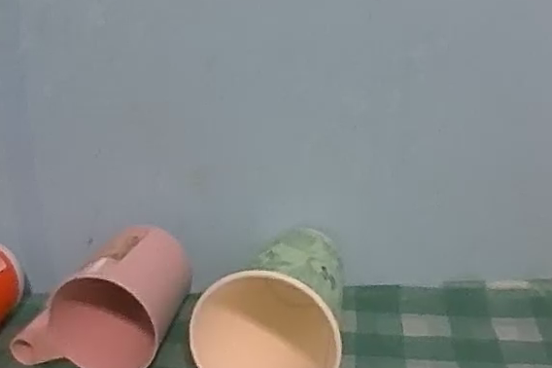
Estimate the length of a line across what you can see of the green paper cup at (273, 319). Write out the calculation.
True size ≈ 8.2 cm
Endpoints: (190, 319), (337, 319)
Size in pixels = 337 - 190 = 147 px
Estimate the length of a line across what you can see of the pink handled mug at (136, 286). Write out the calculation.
True size ≈ 11.1 cm
Endpoints: (72, 363), (176, 239)
Size in pixels = √((176 - 72)² + (363 - 239)²) = 162 px
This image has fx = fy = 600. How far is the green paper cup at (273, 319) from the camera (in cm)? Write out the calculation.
Distance from the camera = focal length · true size / size in pixels = 600 · 8.2 / 147 = 33.5 cm
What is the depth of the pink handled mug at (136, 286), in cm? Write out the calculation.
Distance from the camera = focal length · true size / size in pixels = 600 · 11.1 / 162 = 41.1 cm
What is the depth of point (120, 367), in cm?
37.9
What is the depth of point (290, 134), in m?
0.42
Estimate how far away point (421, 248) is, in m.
0.46
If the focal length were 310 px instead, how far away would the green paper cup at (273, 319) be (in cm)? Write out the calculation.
Distance from the camera = focal length · true size / size in pixels = 310 · 8.2 / 147 = 17.3 cm
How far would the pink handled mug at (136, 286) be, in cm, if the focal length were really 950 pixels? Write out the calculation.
Distance from the camera = focal length · true size / size in pixels = 950 · 11.1 / 162 = 65.1 cm
